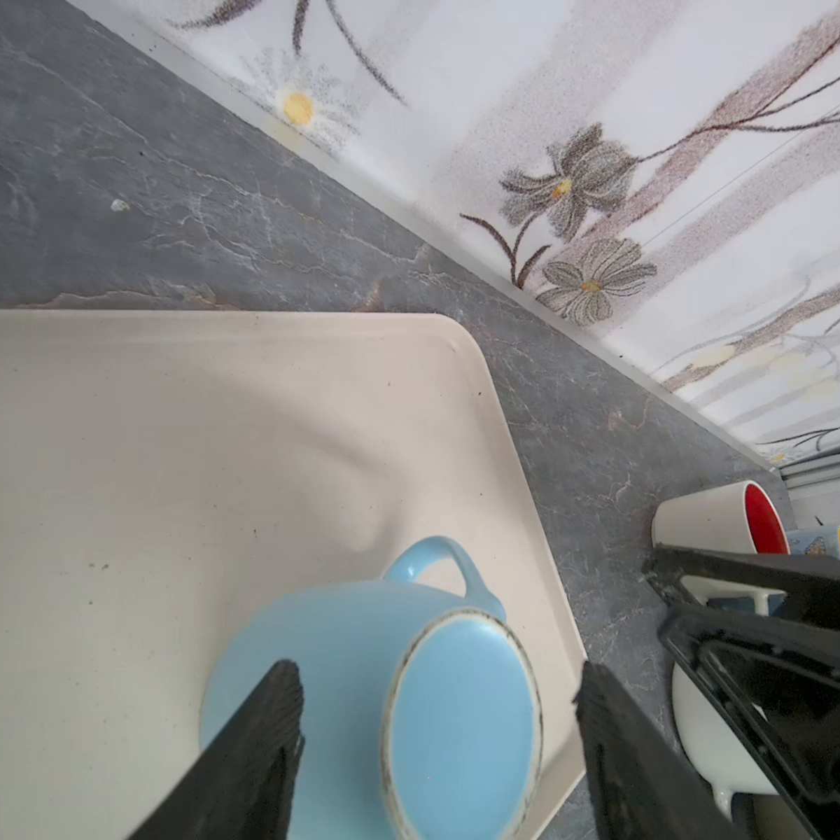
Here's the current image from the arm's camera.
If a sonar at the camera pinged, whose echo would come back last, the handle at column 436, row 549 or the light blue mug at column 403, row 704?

the handle

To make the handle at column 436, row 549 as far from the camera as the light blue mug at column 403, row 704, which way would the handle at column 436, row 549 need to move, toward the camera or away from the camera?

toward the camera

